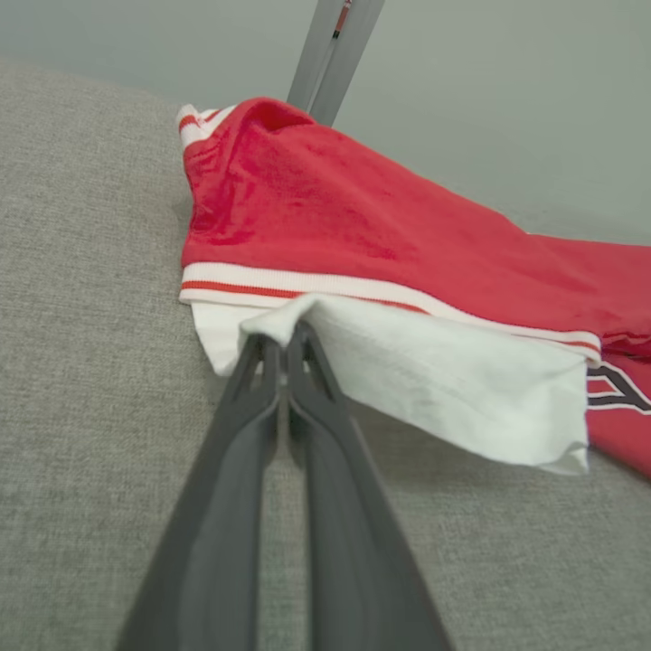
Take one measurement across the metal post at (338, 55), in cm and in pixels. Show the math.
Physical size ≈ 7.8 cm
Opposite edges: (305, 42), (358, 64)
Size in pixels = √((358 - 305)² + (64 - 42)²) = 57 px
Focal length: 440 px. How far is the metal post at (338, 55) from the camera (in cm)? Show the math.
Depth = focal length · physical size / size in pixels = 440 · 7.8 / 57 = 60.2 cm
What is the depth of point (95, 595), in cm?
10.5
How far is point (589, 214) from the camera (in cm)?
41.9
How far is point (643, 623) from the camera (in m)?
0.140
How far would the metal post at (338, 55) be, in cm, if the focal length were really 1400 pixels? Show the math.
Depth = focal length · physical size / size in pixels = 1400 · 7.8 / 57 = 191.6 cm
